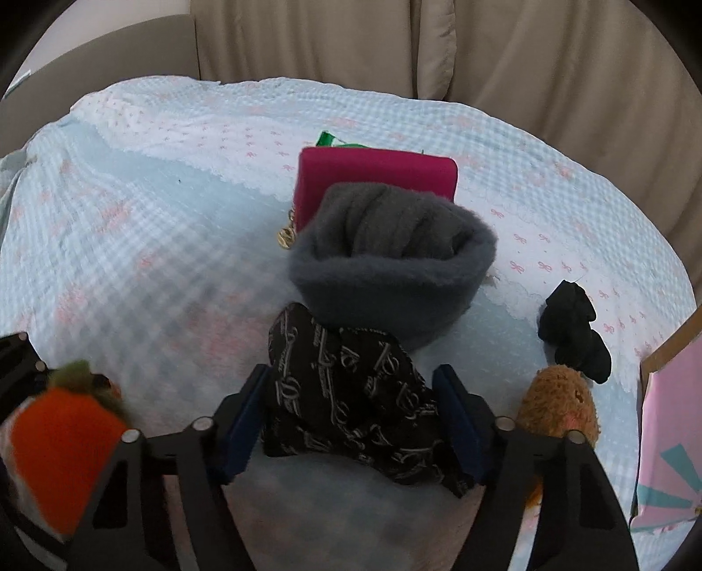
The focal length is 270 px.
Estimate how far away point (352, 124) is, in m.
0.344
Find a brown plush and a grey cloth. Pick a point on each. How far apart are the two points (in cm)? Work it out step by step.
Brown plush: at (556, 405), depth ~ 8.0 cm
Grey cloth: at (391, 262), depth ~ 9.3 cm
Difference across the image ~ 8.9 cm
Depth difference = 9.3 - 8.0 = 1.3 cm
Distance = sqrt(difference across the image**2 + depth difference**2) = sqrt(8.9**2 + 1.3**2) = 9.0 cm
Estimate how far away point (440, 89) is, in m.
0.498
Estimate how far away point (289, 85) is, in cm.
55.7
